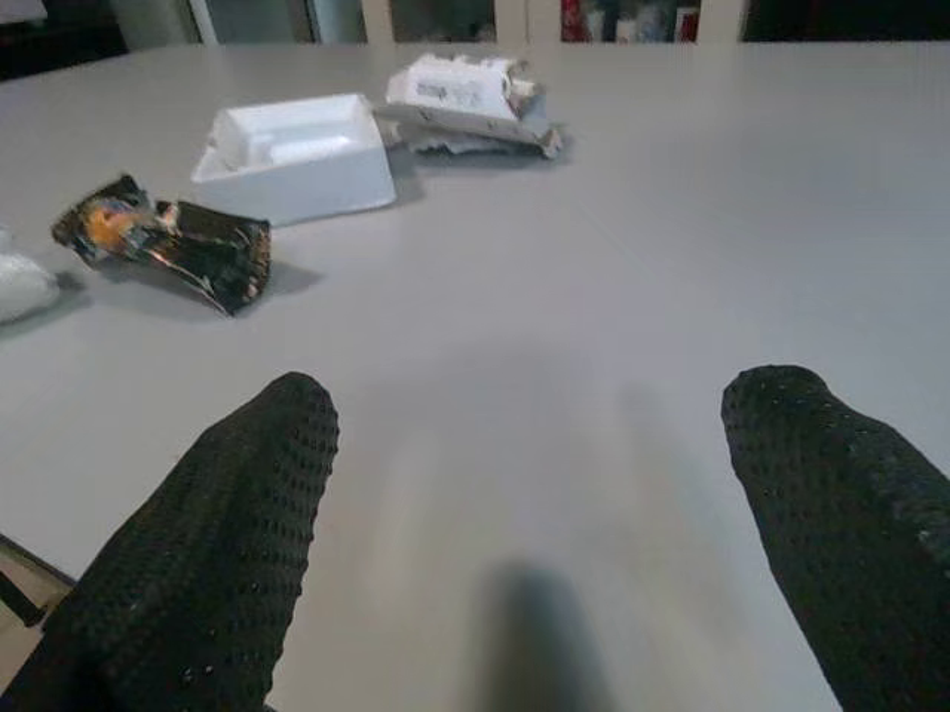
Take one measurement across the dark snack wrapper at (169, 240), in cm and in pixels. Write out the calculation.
True size: about 9.3 cm
Edges: (73, 207), (267, 274)
Size in the image = sqrt((267 - 73)^2 + (274 - 207)^2) = 205 px
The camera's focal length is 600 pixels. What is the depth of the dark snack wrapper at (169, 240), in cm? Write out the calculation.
Distance = focal length * true size / size in the image = 600 * 9.3 / 205 = 27.2 cm
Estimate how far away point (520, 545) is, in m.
0.147
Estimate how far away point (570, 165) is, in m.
0.358
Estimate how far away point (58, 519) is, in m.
0.161
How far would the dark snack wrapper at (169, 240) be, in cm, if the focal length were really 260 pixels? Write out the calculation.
Distance = focal length * true size / size in the image = 260 * 9.3 / 205 = 11.8 cm
